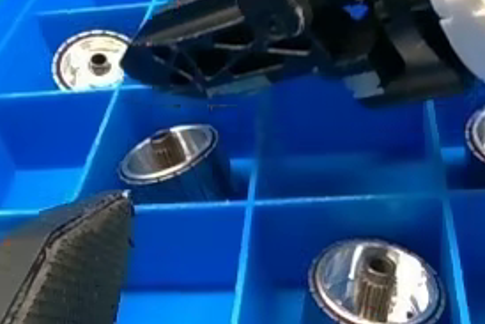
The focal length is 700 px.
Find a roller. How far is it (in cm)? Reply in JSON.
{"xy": [377, 293], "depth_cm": 16.9}
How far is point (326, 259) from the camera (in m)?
0.179
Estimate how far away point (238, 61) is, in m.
0.173
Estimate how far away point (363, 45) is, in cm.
15.6
